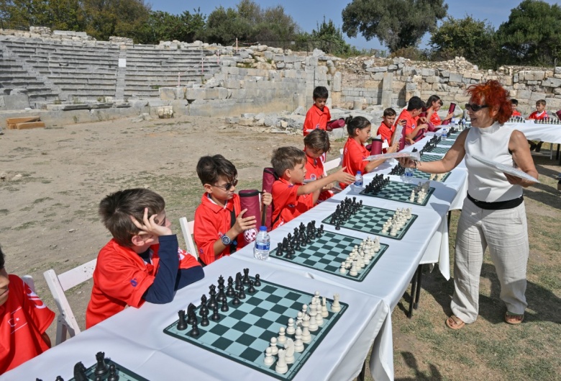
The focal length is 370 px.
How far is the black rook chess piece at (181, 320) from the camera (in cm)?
182.4
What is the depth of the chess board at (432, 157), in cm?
562.9
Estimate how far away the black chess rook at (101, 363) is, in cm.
151.0
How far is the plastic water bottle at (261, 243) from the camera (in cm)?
255.7
